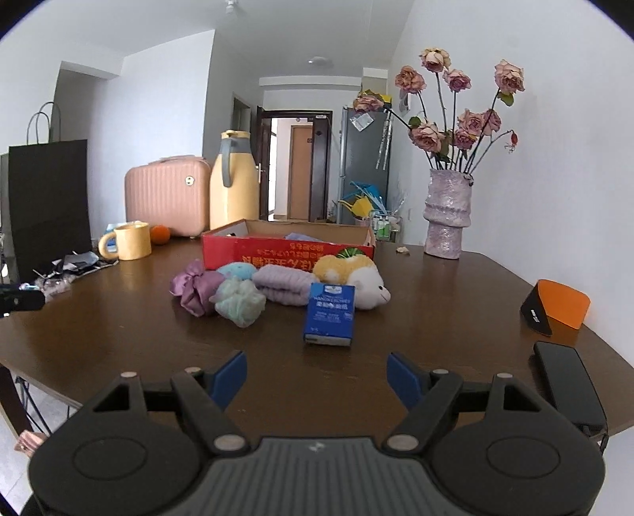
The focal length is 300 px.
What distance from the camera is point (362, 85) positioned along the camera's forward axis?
3.46 meters

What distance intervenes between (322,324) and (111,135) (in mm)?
3946

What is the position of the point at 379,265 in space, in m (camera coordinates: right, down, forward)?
(0.138, -0.044, 0.644)

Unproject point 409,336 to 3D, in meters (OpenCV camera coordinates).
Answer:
(0.117, 0.064, 0.357)

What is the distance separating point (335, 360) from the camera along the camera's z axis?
0.31m

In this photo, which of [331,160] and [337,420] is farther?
[331,160]

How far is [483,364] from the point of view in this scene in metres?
0.30

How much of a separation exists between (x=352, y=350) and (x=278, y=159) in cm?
531.5

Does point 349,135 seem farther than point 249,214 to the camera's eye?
Yes

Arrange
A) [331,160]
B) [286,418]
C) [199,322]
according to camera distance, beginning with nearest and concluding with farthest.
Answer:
[286,418], [199,322], [331,160]

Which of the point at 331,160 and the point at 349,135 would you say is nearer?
the point at 349,135

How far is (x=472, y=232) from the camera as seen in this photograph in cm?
99.8

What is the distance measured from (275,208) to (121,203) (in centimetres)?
292.4

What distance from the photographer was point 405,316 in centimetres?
41.1

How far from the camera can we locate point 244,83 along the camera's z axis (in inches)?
134.45

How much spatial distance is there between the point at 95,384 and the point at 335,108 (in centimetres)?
514.2

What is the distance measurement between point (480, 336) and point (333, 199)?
185.18 inches

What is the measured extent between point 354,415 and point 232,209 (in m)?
0.65

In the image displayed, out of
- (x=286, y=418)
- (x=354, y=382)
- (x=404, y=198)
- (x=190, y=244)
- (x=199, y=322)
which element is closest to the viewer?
(x=286, y=418)

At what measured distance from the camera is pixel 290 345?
0.33m

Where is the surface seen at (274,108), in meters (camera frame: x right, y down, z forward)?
(-0.735, -3.019, 4.362)

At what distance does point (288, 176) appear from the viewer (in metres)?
5.11

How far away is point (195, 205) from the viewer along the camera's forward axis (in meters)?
0.79
